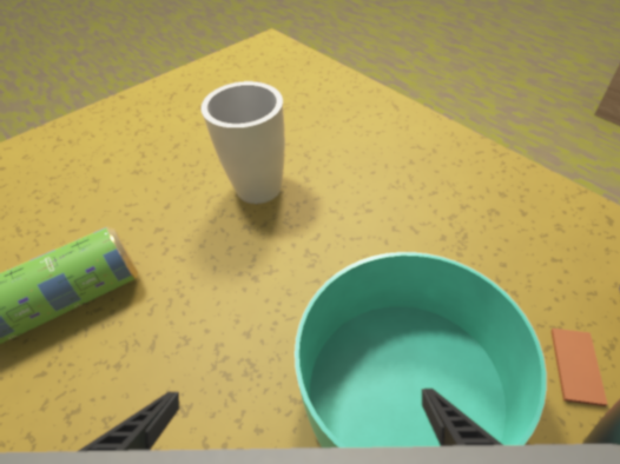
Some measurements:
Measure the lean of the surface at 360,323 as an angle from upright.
89 deg
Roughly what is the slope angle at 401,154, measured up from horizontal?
0 deg
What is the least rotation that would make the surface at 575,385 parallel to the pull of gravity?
90 deg
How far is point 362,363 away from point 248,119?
27.5 cm
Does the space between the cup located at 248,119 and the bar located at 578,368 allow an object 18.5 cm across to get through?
yes
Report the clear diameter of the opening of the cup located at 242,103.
6.5 cm
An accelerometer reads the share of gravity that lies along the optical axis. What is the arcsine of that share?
48 deg
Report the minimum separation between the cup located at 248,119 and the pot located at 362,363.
15.5 cm
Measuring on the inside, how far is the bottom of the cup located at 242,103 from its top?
10.0 cm
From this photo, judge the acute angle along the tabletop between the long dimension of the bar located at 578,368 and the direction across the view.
79 deg
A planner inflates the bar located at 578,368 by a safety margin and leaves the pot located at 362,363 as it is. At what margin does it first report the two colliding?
4.1 cm
